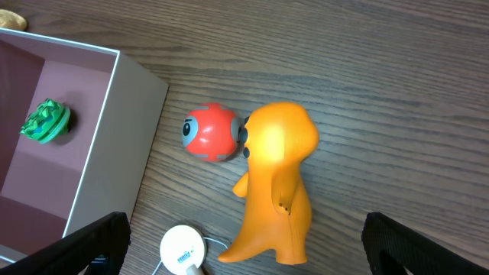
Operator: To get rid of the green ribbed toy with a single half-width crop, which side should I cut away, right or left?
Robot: Left
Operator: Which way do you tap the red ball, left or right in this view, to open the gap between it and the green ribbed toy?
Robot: Right
